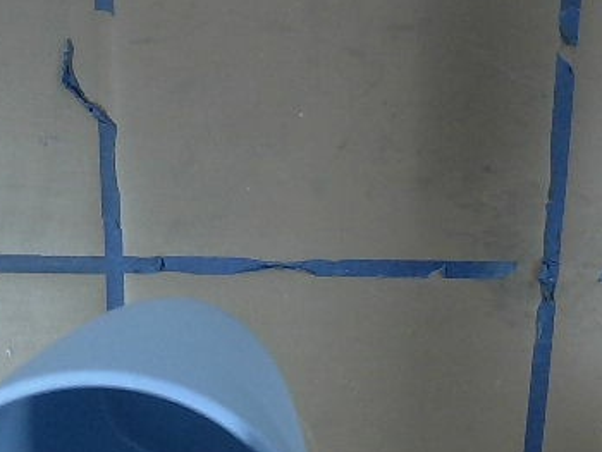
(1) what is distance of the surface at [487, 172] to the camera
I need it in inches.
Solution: 16.7 in.
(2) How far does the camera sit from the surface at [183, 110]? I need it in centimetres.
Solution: 41.6 cm.
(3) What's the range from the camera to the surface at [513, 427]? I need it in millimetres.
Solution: 450 mm.
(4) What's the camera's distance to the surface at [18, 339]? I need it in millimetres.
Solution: 437 mm.
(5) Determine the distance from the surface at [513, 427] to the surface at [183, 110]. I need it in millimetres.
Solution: 253 mm.
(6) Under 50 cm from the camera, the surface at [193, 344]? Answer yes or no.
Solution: Yes.
